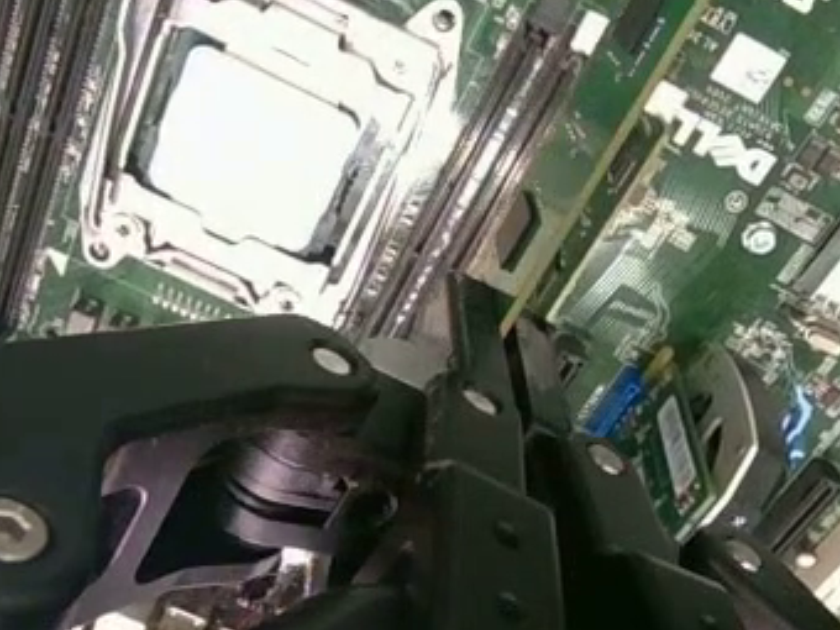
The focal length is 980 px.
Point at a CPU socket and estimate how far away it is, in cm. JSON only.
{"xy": [255, 174], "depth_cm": 23.9}
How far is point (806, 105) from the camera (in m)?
0.224
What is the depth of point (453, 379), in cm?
13.2
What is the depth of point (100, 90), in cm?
23.9
